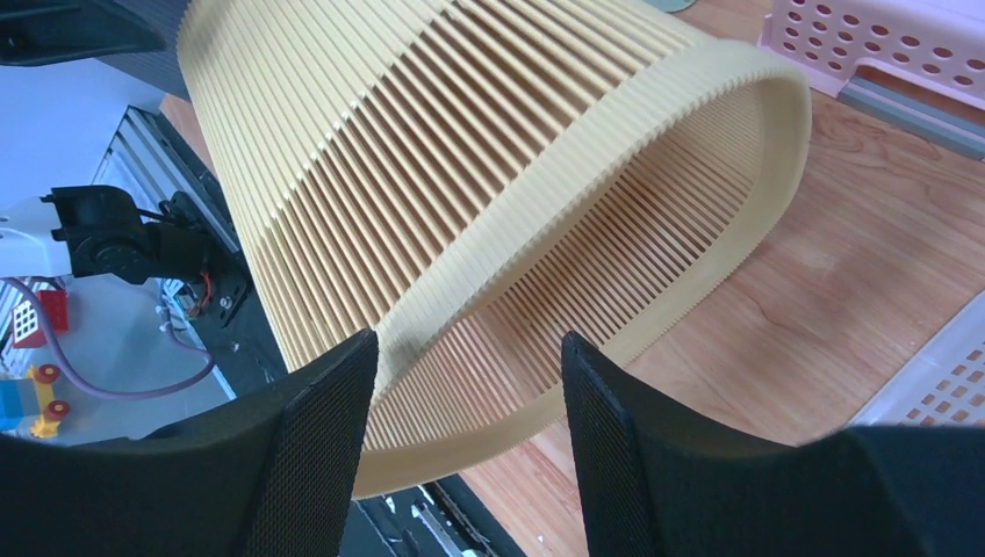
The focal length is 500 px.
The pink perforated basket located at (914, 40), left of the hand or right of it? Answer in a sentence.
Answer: Measured against the claw, the pink perforated basket lies right.
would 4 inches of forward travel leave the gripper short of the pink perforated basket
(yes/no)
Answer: yes
